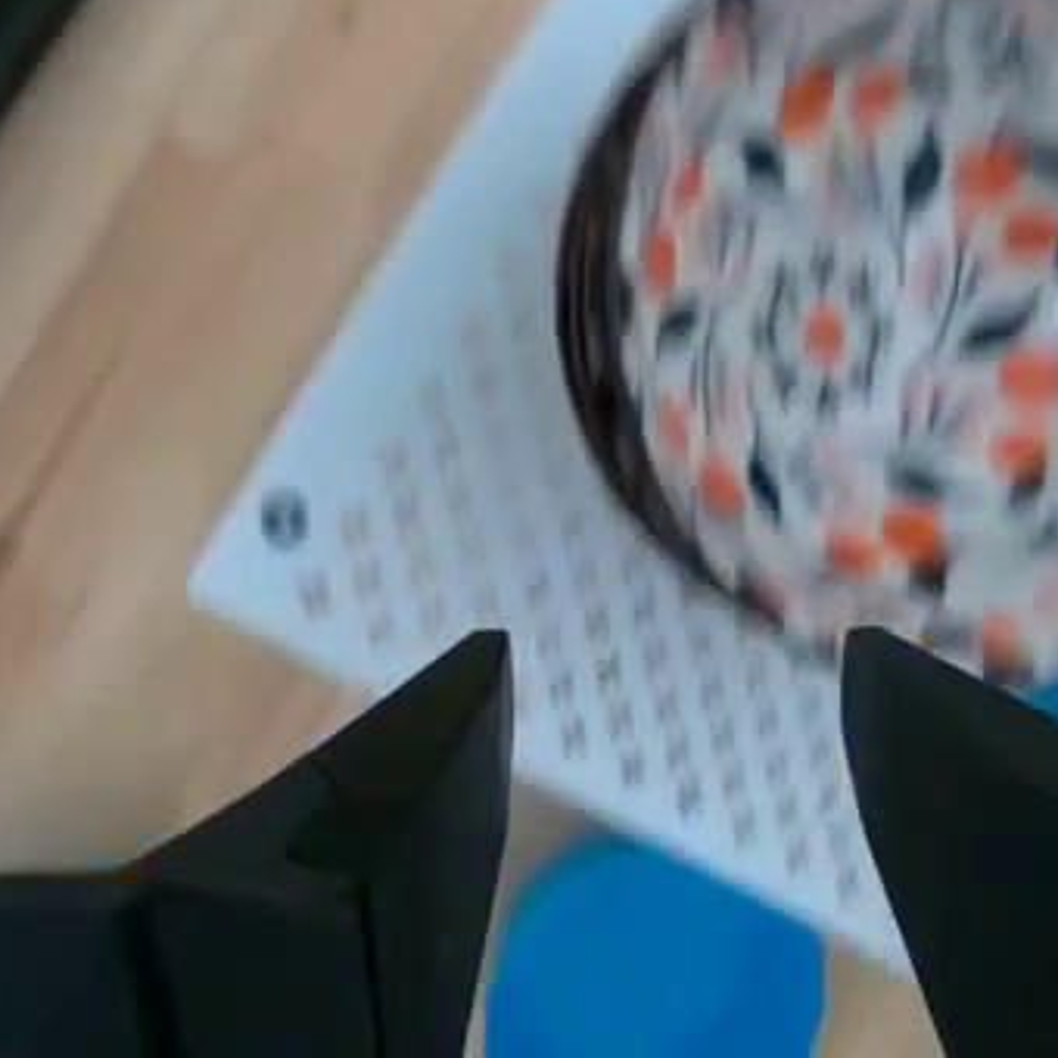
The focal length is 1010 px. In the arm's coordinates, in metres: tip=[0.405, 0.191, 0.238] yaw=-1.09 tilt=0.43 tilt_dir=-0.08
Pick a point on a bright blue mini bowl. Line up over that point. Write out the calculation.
Bright blue mini bowl: pixel (651, 969)
Where the gripper would land: (518, 602)
Error right in the image: about 0.072 m
Error up in the image: about -0.149 m
Image right, in the arm's axes = (cos(yaw), sin(yaw)) = (cos(-1.09), sin(-1.09)) = (0.462, -0.887)
Image up, in the arm's axes = (-sin(yaw), cos(yaw)) = (0.887, 0.462)
Move = error right * image right + error up * image up = 0.072 * (0.462, -0.887) + (-0.149) * (0.887, 0.462) = (-0.099, -0.133) m
Goal = tip + move = (0.405, 0.191) + (-0.099, -0.133) = (0.306, 0.058) m
Length of the move = sqrt((-0.099)^2 + (-0.133)^2) = 0.166 m
Lined up already (within 0.02 m)? 0.166 >= 0.02, so no
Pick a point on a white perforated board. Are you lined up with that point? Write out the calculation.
White perforated board: pixel (421, 527)
Where the gripper would land: (518, 602)
Error right in the image: about -0.021 m
Error up in the image: about 0.016 m
Image right, in the arm's axes = (cos(yaw), sin(yaw)) = (cos(-1.09), sin(-1.09)) = (0.462, -0.887)
Image up, in the arm's axes = (-sin(yaw), cos(yaw)) = (0.887, 0.462)
Move = error right * image right + error up * image up = -0.021 * (0.462, -0.887) + 0.016 * (0.887, 0.462) = (0.004, 0.026) m
Goal = tip + move = (0.405, 0.191) + (0.004, 0.026) = (0.409, 0.217) m
Length of the move = sqrt(0.004^2 + 0.026^2) = 0.026 m
Lined up (within 0.02 m)? 0.026 >= 0.02, so no
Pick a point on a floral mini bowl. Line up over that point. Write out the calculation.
Floral mini bowl: pixel (919, 266)
Where the gripper would land: (518, 602)
Error right in the image: about 0.063 m
Error up in the image: about 0.063 m
Image right, in the arm's axes = (cos(yaw), sin(yaw)) = (cos(-1.09), sin(-1.09)) = (0.462, -0.887)
Image up, in the arm's axes = (-sin(yaw), cos(yaw)) = (0.887, 0.462)
Move = error right * image right + error up * image up = 0.063 * (0.462, -0.887) + 0.063 * (0.887, 0.462) = (0.085, -0.027) m
Goal = tip + move = (0.405, 0.191) + (0.085, -0.027) = (0.490, 0.164) m
Length of the move = sqrt(0.085^2 + (-0.027)^2) = 0.089 m
Lined up already (within 0.02 m)? 0.089 >= 0.02, so no
